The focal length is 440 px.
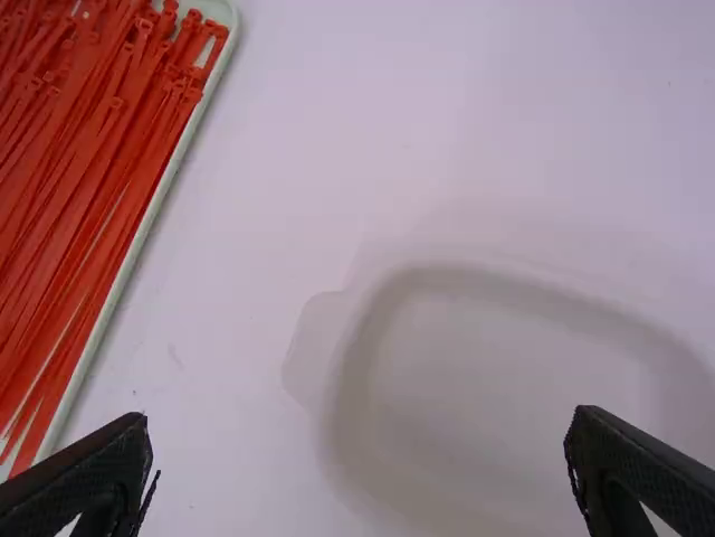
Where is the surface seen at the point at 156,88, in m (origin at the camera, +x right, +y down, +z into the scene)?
(-0.143, -0.130, 0.307)

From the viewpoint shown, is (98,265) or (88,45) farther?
(88,45)

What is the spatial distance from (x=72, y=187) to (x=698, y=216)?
40.3cm

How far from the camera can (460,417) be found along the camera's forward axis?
0.247 metres

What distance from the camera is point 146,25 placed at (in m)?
0.310

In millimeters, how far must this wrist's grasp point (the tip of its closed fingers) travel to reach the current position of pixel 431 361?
167

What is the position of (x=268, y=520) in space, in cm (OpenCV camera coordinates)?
(-5.1, 13.9, 24.6)

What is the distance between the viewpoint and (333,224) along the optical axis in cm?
28.1

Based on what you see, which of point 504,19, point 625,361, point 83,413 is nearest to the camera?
point 625,361

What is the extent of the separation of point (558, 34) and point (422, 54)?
0.304 feet

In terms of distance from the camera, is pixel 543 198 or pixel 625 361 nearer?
pixel 625 361

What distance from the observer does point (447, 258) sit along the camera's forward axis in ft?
0.882

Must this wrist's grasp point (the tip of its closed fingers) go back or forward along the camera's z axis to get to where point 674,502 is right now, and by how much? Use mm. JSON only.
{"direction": "back", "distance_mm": 30}

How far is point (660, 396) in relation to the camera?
237 mm

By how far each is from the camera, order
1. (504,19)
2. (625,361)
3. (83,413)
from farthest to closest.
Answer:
1. (504,19)
2. (83,413)
3. (625,361)

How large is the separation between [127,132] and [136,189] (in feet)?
0.144

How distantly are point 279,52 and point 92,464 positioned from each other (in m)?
0.308

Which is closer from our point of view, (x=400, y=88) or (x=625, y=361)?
(x=625, y=361)

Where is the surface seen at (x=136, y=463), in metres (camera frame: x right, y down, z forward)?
(-0.046, 0.039, 0.089)

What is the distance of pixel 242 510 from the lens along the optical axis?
0.248m

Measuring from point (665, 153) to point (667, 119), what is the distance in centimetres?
2.4

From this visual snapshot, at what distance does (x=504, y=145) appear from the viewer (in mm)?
282

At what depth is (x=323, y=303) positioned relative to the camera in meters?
0.228

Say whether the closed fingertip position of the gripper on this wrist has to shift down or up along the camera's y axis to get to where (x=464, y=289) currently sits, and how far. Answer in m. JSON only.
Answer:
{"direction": "up", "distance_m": 0.026}

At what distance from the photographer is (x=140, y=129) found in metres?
0.303

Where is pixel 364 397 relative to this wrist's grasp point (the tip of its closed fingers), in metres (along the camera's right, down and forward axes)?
(0.003, 0.036, 0.158)

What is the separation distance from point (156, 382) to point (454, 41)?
29.9cm
